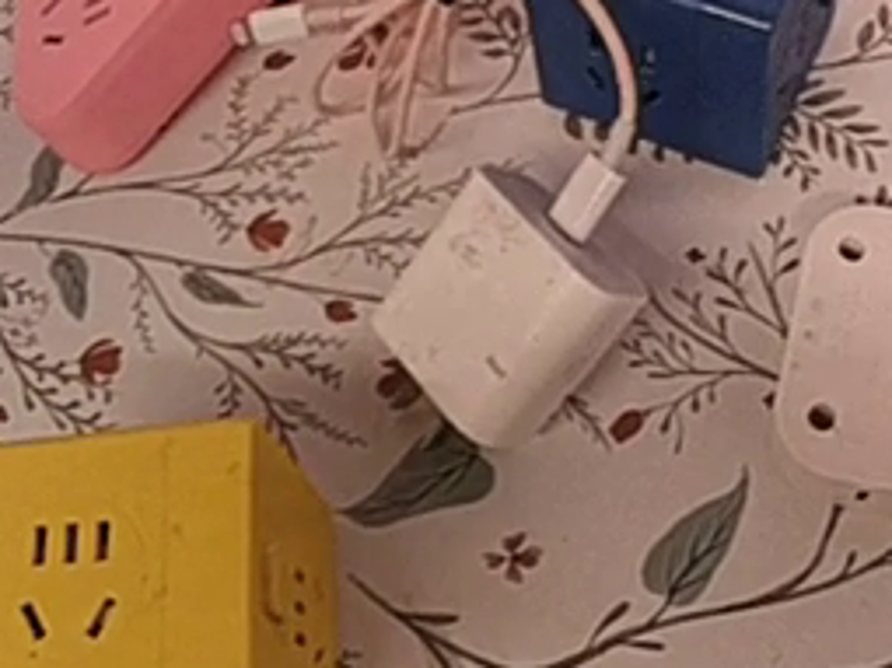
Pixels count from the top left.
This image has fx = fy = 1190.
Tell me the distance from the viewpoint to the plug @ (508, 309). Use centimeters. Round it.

23

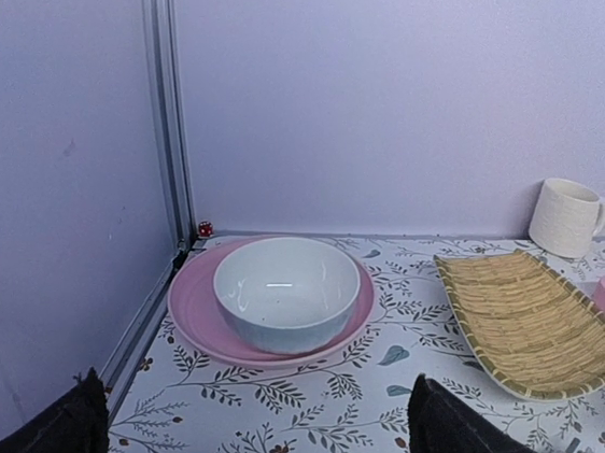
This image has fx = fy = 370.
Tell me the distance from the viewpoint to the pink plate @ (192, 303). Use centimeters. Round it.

33

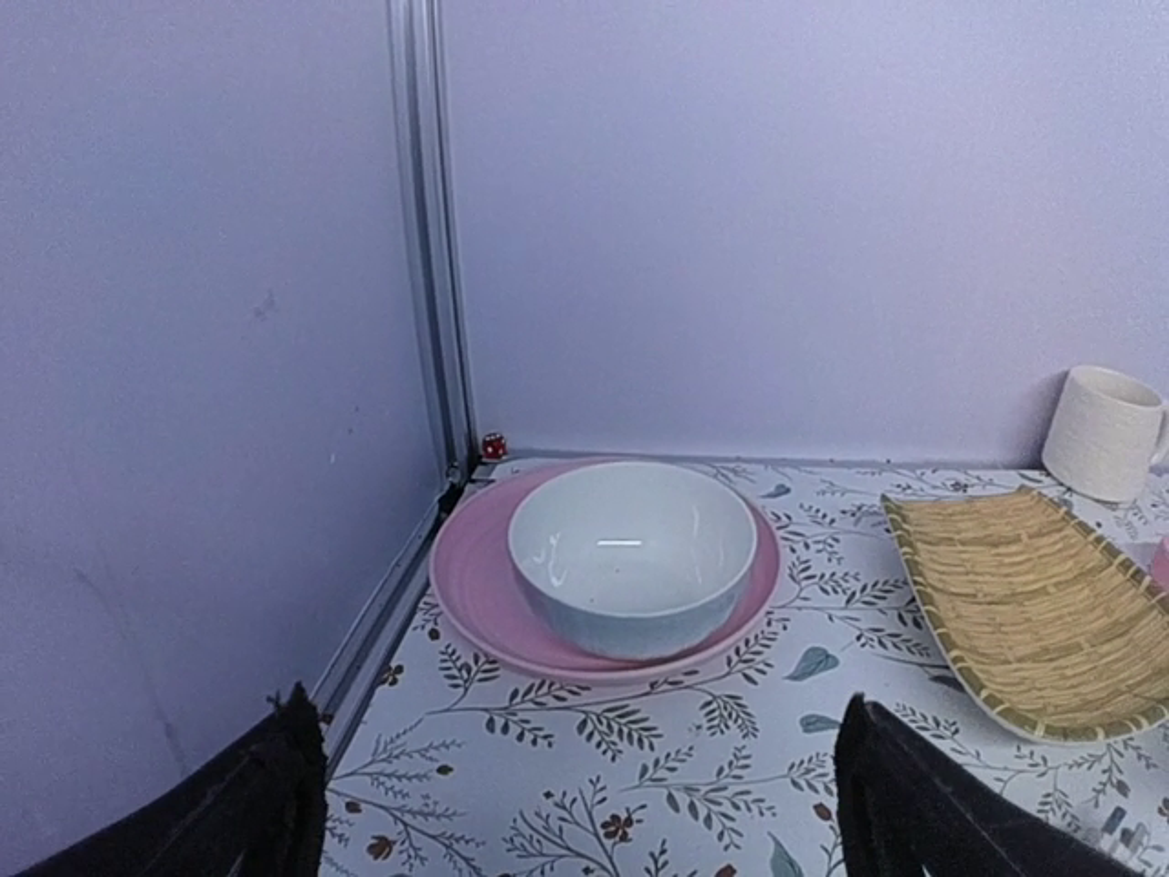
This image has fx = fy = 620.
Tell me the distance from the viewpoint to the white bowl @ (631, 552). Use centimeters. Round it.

32

